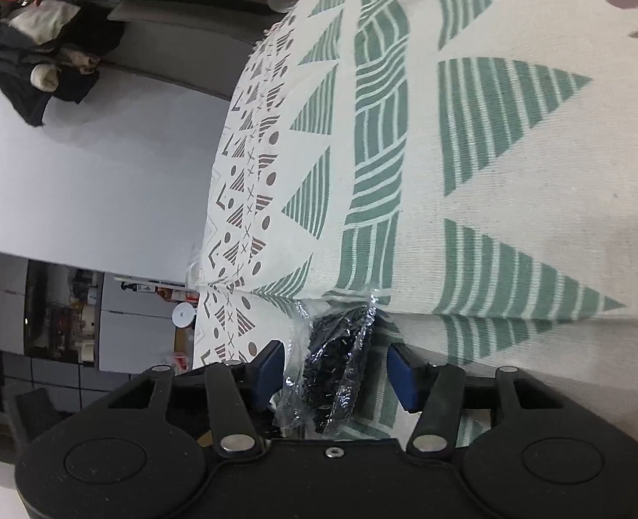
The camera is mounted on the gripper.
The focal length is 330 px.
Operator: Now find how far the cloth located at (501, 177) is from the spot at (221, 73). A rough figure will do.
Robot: around 1.5 meters
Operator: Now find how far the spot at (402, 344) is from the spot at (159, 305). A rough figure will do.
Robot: around 2.5 meters
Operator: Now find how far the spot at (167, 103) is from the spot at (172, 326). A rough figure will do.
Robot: around 1.7 meters
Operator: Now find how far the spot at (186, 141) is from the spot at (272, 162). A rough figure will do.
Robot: around 1.2 meters
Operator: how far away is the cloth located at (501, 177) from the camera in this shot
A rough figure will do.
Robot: around 0.1 meters
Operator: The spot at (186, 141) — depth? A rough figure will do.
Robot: around 1.3 meters
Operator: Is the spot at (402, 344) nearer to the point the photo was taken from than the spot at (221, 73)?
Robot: yes
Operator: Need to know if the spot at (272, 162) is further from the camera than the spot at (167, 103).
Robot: no
